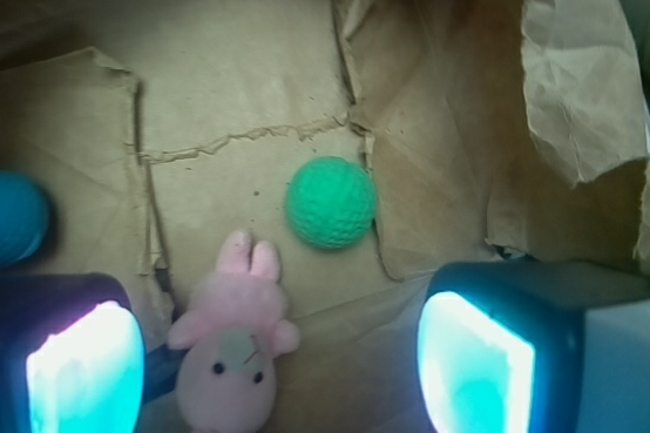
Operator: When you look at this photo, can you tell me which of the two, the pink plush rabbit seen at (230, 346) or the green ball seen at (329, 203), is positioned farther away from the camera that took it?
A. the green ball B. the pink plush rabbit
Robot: A
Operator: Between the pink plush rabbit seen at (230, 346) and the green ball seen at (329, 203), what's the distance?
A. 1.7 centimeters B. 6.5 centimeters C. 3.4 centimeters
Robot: B
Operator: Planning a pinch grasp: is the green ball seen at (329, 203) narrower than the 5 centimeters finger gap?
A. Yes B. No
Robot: A
